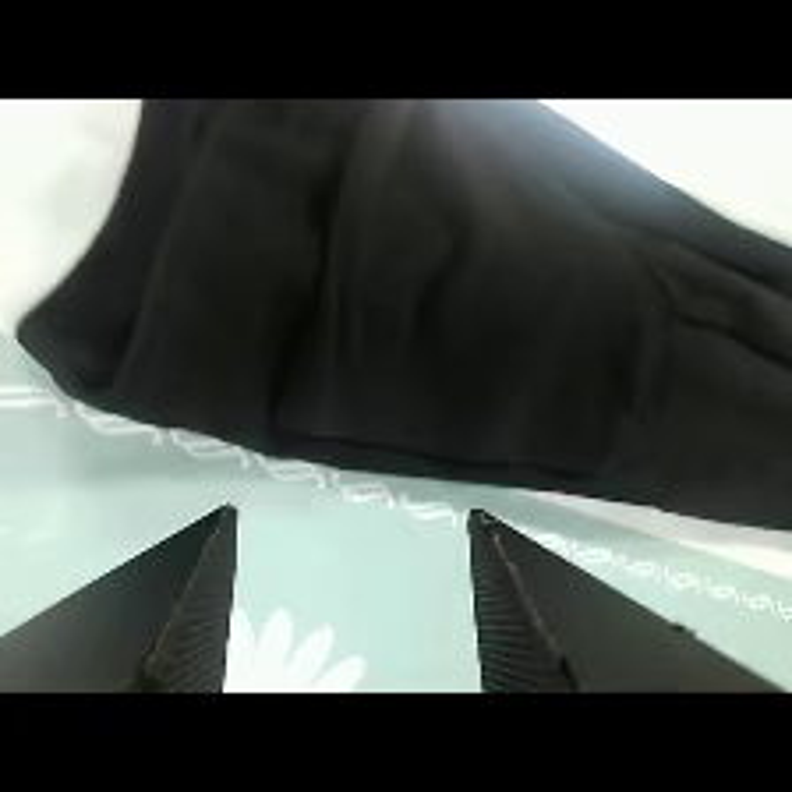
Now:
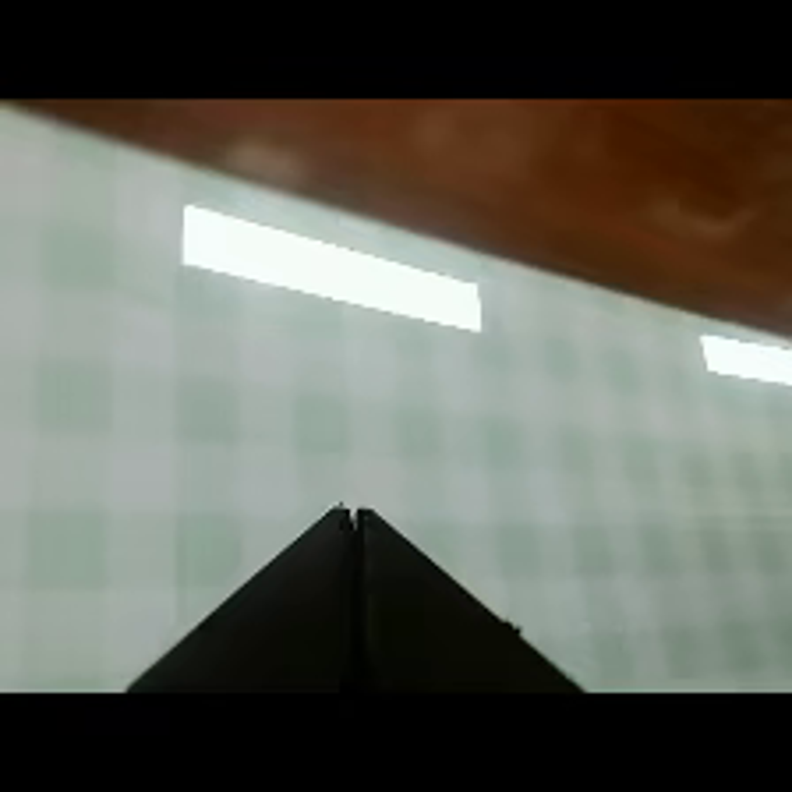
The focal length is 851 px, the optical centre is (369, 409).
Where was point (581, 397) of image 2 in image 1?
out of view
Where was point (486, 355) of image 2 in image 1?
out of view
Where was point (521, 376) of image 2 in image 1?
out of view
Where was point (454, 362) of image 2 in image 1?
out of view
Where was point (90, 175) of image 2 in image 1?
out of view
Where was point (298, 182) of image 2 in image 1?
out of view
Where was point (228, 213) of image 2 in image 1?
out of view
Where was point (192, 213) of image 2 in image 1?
out of view
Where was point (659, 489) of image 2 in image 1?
out of view
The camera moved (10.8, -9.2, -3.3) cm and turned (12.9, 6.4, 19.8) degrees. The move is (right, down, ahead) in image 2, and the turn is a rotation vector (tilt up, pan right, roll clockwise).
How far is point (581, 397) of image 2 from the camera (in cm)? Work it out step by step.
Match in image 1: out of view, so can't triangulate
Estimated depth ≈ 67.4 cm
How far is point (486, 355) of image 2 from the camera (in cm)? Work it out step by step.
Match in image 1: out of view, so can't triangulate
Estimated depth ≈ 63.0 cm
